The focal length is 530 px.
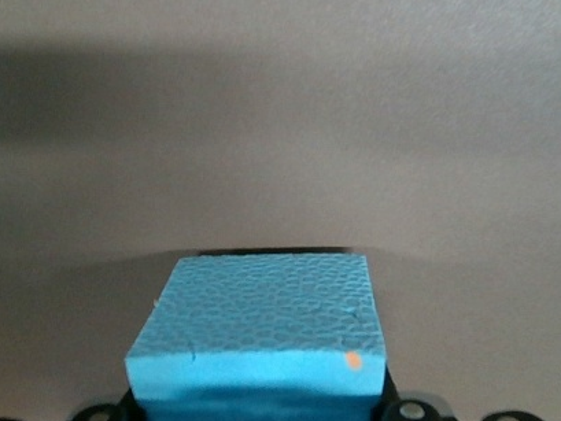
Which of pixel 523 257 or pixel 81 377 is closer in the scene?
pixel 523 257

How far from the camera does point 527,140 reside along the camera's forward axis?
6.48 inches

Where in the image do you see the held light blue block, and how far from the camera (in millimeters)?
(257, 336), 123 millimeters

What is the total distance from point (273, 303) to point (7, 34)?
11.4 cm

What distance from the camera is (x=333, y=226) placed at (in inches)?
6.95

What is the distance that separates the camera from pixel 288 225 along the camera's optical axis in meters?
0.18

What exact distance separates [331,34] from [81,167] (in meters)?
0.09

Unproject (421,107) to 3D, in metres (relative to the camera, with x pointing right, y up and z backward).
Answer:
(0.044, 0.032, -0.162)

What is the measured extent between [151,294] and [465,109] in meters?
0.12

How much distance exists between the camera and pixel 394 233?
17.7 centimetres

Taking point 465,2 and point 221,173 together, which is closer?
point 465,2

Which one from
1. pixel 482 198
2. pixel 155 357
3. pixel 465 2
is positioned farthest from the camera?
pixel 482 198

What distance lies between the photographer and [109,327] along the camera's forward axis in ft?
0.64

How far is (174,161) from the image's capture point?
171mm

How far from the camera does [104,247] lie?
0.600ft

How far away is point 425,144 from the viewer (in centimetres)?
16.6

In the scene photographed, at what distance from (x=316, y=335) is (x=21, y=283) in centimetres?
11.8

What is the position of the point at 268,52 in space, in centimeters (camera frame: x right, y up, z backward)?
(-0.4, 4.8, -15.8)
